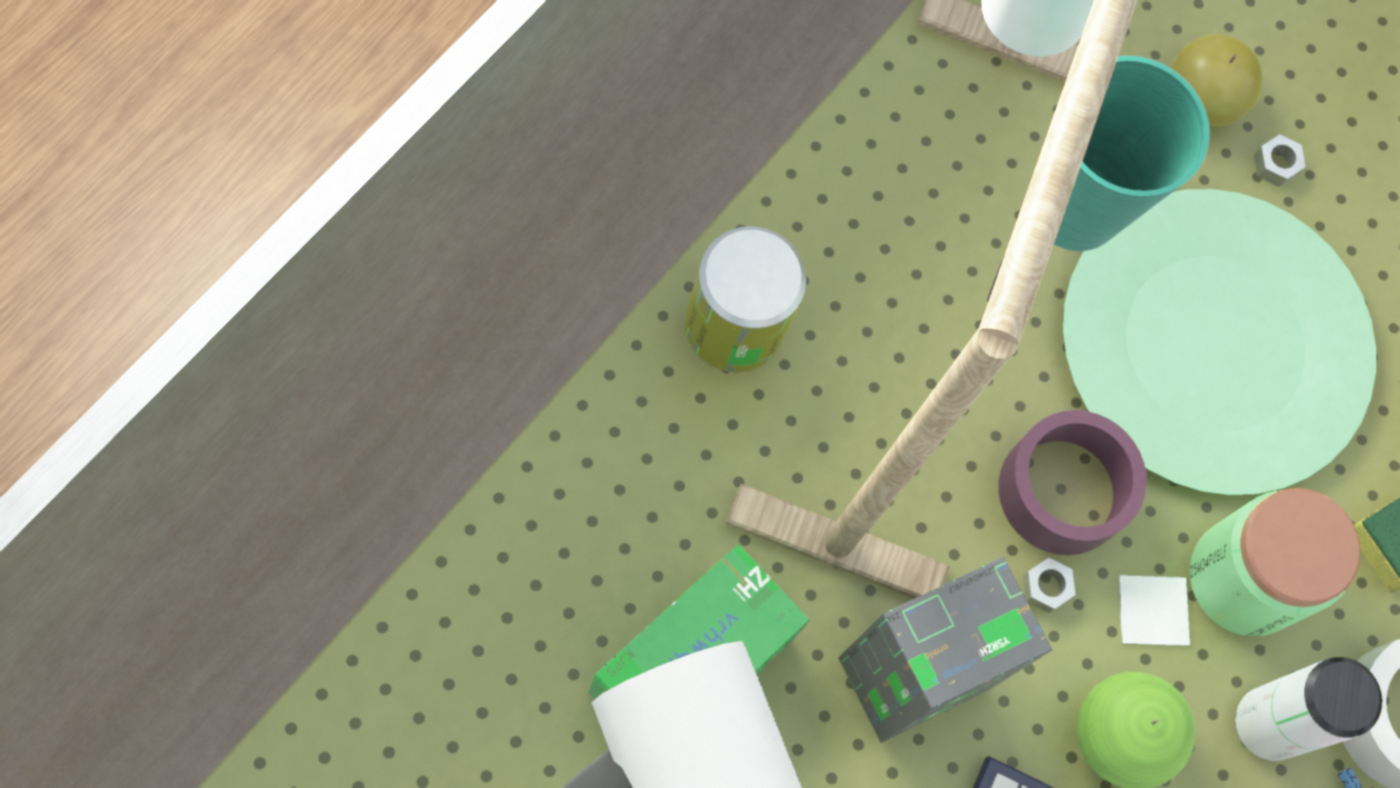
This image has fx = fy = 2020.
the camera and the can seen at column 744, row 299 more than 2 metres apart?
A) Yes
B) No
B) No
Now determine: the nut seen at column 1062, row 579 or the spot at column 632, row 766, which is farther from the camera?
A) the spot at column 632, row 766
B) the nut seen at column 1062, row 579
B) the nut seen at column 1062, row 579
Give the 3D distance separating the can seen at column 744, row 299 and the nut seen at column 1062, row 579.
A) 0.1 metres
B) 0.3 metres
B) 0.3 metres
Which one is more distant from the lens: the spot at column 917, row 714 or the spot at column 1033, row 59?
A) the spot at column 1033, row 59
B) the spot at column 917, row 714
A) the spot at column 1033, row 59
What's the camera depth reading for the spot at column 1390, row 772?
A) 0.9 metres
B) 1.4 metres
B) 1.4 metres
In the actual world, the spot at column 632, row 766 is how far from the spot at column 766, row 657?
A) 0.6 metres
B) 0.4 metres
A) 0.6 metres
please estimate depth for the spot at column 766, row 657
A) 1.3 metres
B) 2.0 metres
A) 1.3 metres
